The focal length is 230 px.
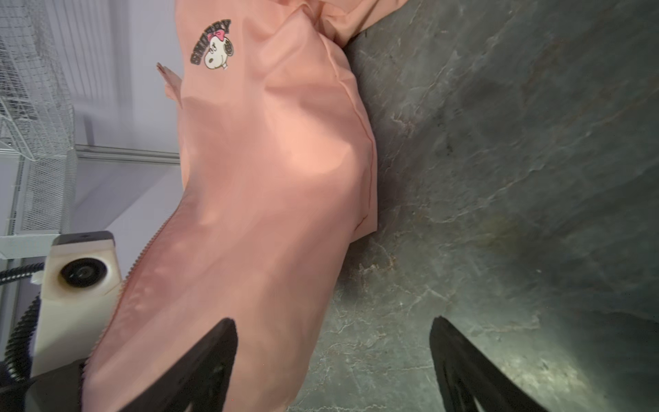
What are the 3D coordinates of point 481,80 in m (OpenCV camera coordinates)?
(0.079, -0.059, 0.123)

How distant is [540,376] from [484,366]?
0.234ft

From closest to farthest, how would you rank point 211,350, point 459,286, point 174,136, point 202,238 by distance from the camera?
point 211,350 → point 459,286 → point 202,238 → point 174,136

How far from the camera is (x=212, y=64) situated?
0.836 feet

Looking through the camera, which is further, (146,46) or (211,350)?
(146,46)

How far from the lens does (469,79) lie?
12.7cm

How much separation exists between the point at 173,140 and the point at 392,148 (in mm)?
836

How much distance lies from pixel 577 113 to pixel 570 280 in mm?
65

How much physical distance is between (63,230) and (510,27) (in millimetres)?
788

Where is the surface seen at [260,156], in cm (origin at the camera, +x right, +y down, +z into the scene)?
(-6.2, -3.4, 19.7)

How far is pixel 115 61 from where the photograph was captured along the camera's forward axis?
0.52 metres

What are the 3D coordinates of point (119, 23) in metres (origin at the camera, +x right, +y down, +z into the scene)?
(-0.424, -0.326, 0.459)

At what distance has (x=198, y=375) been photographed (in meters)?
0.07

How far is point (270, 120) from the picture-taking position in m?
0.18

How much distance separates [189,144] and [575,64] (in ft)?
0.98

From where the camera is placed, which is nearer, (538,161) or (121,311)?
(538,161)

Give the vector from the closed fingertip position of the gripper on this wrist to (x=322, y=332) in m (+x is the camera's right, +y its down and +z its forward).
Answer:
(-0.009, 0.077, 0.142)

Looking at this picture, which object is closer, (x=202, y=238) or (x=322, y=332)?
(x=202, y=238)

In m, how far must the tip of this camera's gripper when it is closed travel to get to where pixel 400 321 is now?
0.09

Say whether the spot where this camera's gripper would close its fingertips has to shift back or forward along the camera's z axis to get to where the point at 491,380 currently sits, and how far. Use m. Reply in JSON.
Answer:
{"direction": "back", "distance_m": 0.033}

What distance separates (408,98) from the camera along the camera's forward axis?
0.512 feet

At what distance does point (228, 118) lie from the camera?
0.25m

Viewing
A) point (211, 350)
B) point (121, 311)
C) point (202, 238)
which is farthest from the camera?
point (202, 238)

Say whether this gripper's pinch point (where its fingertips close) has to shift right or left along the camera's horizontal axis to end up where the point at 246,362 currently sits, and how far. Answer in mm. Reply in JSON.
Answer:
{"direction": "left", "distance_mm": 41}

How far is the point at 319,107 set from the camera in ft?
0.53

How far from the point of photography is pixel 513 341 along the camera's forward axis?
11.4 centimetres

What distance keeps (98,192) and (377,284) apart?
0.88 meters
